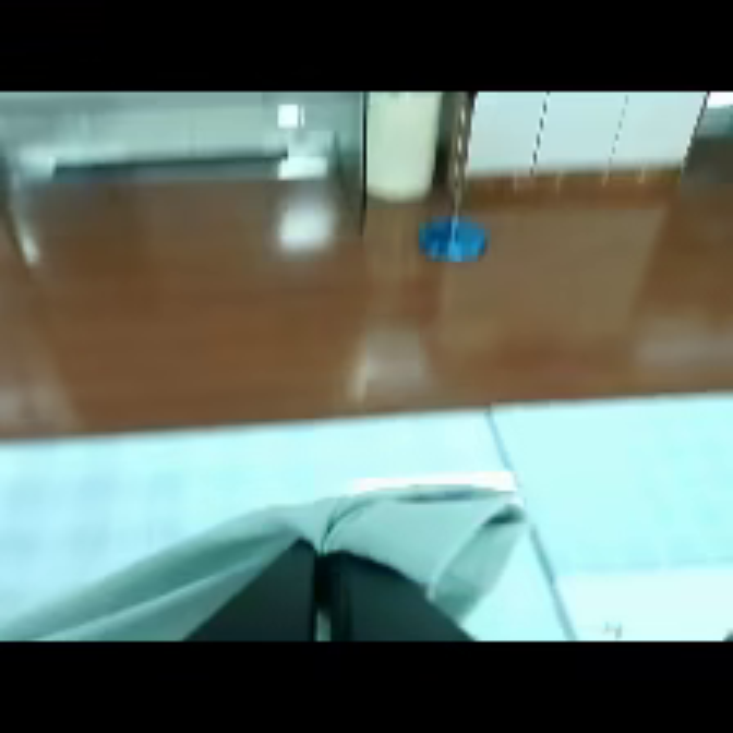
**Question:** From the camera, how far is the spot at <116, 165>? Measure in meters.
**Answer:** 1.257 meters

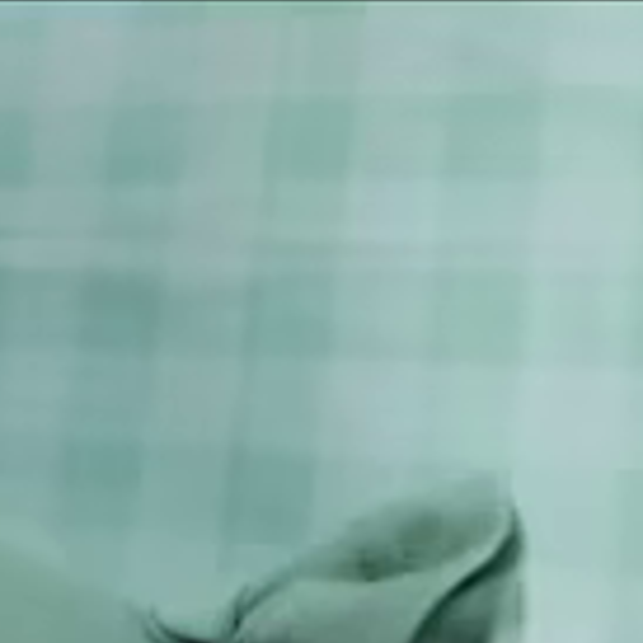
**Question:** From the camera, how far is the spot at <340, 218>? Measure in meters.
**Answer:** 0.472 meters

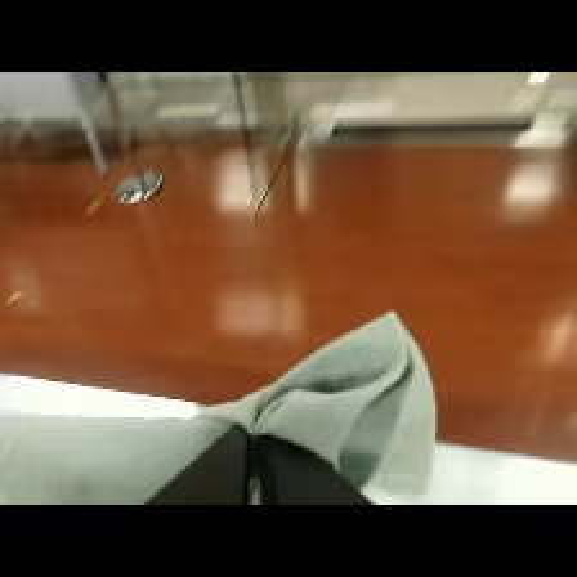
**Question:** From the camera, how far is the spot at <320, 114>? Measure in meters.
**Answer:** 1.070 meters

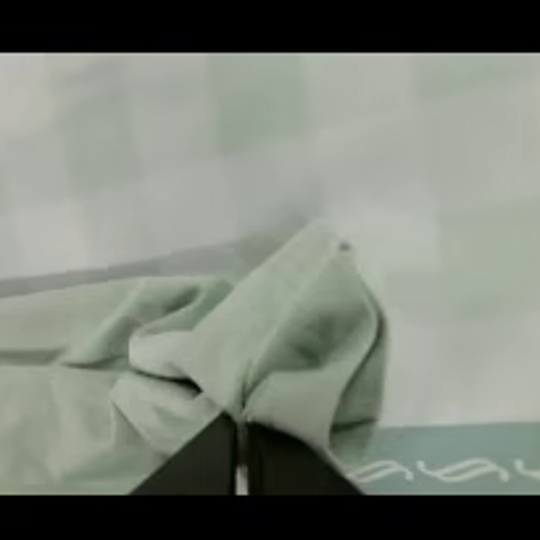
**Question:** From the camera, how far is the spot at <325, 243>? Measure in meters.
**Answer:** 0.244 meters

